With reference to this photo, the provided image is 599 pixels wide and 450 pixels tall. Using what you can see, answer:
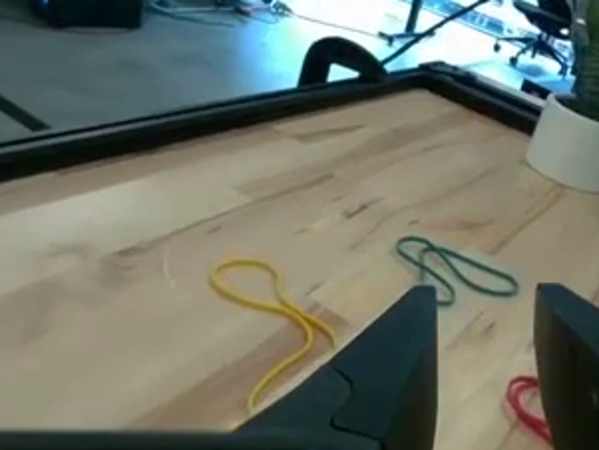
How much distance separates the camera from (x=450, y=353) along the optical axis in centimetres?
35.9

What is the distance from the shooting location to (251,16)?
171.57 inches

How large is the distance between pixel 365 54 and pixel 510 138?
19.3 centimetres

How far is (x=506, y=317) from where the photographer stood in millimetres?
400

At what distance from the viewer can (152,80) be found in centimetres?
305.4

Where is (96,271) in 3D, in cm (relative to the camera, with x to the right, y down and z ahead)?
(-10.4, 2.4, 37.1)

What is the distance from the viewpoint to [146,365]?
31.8 centimetres

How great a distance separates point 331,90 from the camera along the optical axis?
2.256 feet

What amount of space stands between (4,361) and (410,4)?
4.09m

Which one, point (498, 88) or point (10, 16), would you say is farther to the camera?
point (10, 16)

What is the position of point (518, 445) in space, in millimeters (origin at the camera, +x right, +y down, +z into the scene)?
(107, 108, 305)

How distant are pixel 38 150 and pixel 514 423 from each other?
1.091 feet

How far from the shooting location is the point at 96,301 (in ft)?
1.15

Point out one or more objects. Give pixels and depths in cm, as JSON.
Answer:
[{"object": "white pot", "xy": [588, 144], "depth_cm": 59.7}]

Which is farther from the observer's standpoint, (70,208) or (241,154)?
(241,154)

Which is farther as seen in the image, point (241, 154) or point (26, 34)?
point (26, 34)

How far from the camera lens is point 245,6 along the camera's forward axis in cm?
428.9

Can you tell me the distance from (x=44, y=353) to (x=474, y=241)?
0.30m
